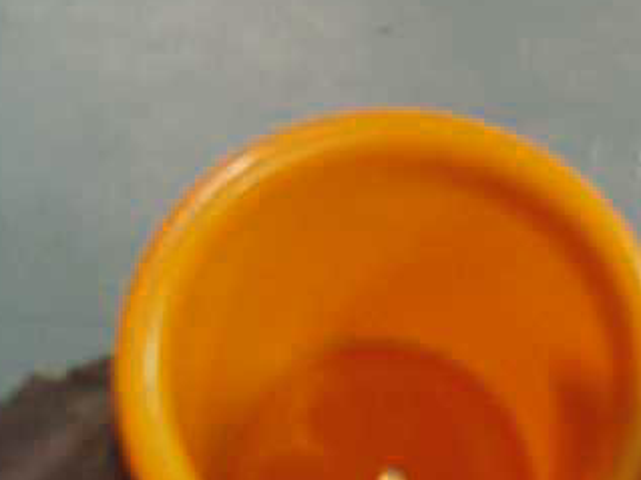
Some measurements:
Find the difference in distance from the camera, pixel <25, 266> versus pixel <187, 237>.
[1] 0.137 metres
[2] 0.215 metres
1

Between pixel <167, 260> and pixel <483, 87>, which is at greater depth?
[1] pixel <483, 87>
[2] pixel <167, 260>
1

Estimate how far from the lens pixel <623, 434> is.
[1] 0.036 metres
[2] 0.066 metres
[3] 0.221 metres
[4] 0.120 metres
4

Quick one: depth of pixel <216, 113>?
[1] 0.494 metres
[2] 0.282 metres
2

Guess how far pixel <61, 215> is from the lens.
[1] 0.270 metres
[2] 0.480 metres
1

How far apart are pixel <167, 260> and pixel <61, 215> in real space, point to point?
[1] 0.069 metres
[2] 0.150 metres
2

